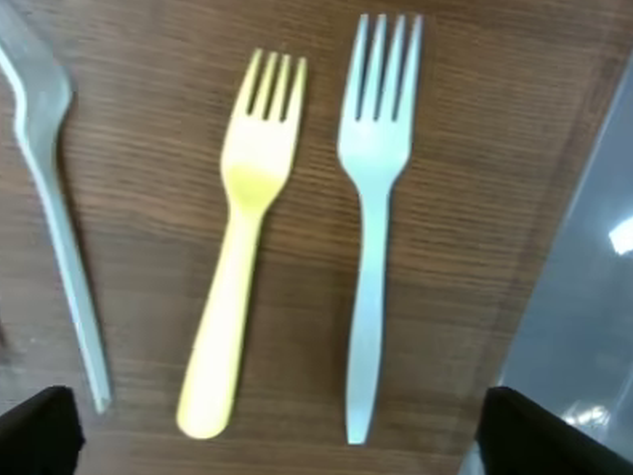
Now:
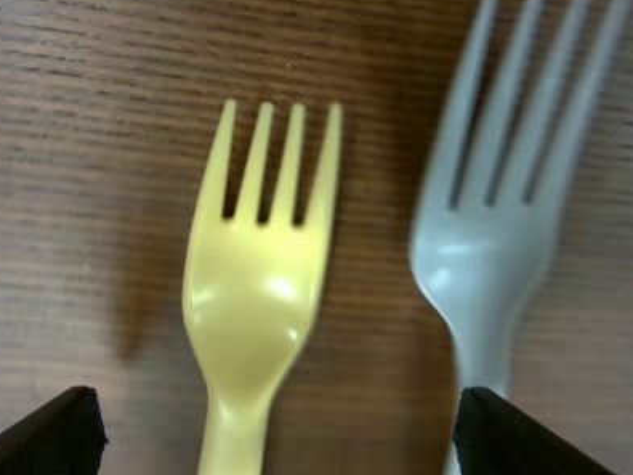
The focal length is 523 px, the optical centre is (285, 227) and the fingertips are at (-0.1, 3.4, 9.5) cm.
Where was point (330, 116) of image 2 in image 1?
[300, 63]
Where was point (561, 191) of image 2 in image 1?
[410, 117]
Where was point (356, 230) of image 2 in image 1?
[312, 132]
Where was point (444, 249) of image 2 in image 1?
[354, 145]
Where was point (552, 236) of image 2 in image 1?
[408, 144]
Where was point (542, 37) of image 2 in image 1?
[389, 37]
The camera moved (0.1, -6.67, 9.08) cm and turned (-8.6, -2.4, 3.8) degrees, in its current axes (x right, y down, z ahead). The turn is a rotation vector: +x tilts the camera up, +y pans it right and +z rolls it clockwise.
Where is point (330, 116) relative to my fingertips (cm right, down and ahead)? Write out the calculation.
In image 1: (300, 63)
Lens distortion: small
With the camera's turn undone = (300, 63) rotated by (8.6, 2.4, -3.8) degrees = (309, -30)
Disparity in y = -30 - 116 = -146 px
Pixels from centre = -30 - 227 = -257 px
Depth = (focal length * move down - pixels from centre * move ahead) / disparity = (523 * (-6.67) - (-257) * 9.08) / (-146) = (-3488.41 - (-2333.56)) / (-146) = -1154.85 / (-146) = 7.9 cm
Right of the camera = (x - centre x) * depth / focal length = (330 - 285) * 7.9 / 523 = 0.7 cm
Down from the camera = (y - centre y) * depth / focal length = (116 - 227) * 7.9 / 523 = -1.7 cm
Offset = (right, down, depth) - fingertips = (0.7, -1.7, 7.9) - (-0.1, 3.4, 9.5) = (0.8, -5.1, -1.6) cm
Between the fingers? no
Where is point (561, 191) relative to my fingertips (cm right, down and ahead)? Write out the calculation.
In image 1: (410, 117)
Lens distortion: small
With the camera's turn undone = (410, 117) rotated by (8.6, 2.4, -3.8) degrees = (429, 21)
Disparity in y = 21 - 191 = -170 px
Pixels from centre = 21 - 227 = -206 px
Depth = (focal length * move down - pixels from centre * move ahead) / disparity = (523 * (-6.67) - (-206) * 9.08) / (-170) = (-3488.41 - (-1870.48)) / (-170) = -1617.93 / (-170) = 9.5 cm
Right of the camera = (x - centre x) * depth / focal length = (561 - 285) * 9.5 / 523 = 5.0 cm
Down from the camera = (y - centre y) * depth / focal length = (191 - 227) * 9.5 / 523 = -0.7 cm
Offset = (right, down, depth) - fingertips = (5.0, -0.7, 9.5) - (-0.1, 3.4, 9.5) = (5.1, -4.1, 0.0) cm
Between the fingers? no
